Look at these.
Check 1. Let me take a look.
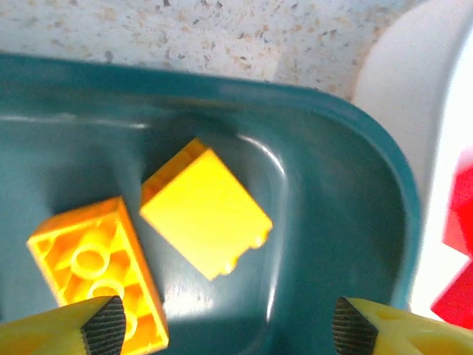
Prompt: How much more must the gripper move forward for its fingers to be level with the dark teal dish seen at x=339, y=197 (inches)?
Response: Around 1.6 inches

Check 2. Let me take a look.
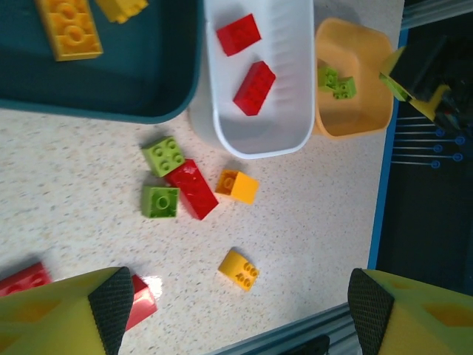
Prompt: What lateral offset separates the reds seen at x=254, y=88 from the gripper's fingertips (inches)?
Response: Right: 0.6 inches

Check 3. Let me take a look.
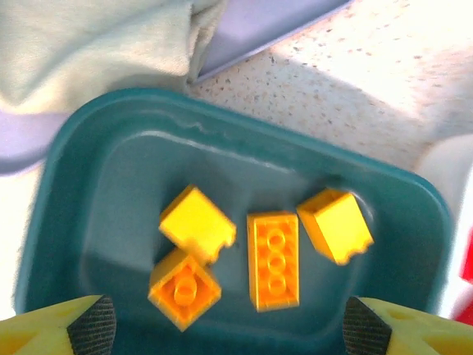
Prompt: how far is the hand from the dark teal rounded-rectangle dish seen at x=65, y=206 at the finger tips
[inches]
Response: Around 5.1 inches

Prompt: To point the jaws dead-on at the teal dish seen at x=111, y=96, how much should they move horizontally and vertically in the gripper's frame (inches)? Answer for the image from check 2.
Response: Left: 4.8 inches, up: 0.7 inches

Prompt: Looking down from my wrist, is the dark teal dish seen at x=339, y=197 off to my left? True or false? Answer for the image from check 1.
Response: False

